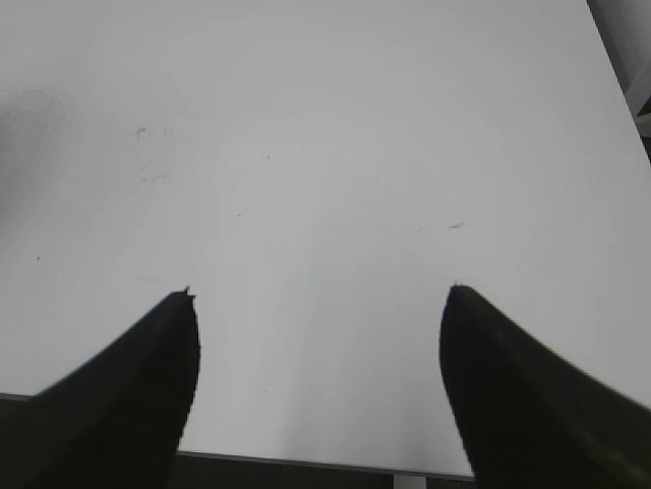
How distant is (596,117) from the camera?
0.471m

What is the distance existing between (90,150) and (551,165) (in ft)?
1.325

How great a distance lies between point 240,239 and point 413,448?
19.2cm

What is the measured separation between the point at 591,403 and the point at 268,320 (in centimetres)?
28.4

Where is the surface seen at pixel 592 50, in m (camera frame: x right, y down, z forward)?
(0.284, -0.188, 0.540)

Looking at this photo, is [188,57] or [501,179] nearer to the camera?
[501,179]

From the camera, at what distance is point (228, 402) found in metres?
0.312

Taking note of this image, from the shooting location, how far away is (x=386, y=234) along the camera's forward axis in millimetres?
388

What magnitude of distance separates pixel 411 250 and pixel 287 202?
0.108 m

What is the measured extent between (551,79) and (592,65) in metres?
0.055

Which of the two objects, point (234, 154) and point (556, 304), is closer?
point (556, 304)

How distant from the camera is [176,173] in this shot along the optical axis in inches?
16.89

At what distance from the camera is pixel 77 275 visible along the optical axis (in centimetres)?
36.8

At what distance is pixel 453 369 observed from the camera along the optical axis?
4.52 inches

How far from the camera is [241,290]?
0.360m

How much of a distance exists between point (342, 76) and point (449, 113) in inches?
4.57

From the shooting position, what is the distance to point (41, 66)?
520 millimetres

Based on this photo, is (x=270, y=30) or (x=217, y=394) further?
(x=270, y=30)

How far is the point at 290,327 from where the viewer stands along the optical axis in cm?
34.2

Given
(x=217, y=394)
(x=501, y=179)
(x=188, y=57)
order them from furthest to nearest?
(x=188, y=57), (x=501, y=179), (x=217, y=394)

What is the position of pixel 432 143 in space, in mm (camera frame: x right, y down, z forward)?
(95, -75, 451)

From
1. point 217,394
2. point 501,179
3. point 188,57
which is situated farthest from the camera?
point 188,57

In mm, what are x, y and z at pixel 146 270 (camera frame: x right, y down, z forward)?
(-134, 33, 370)
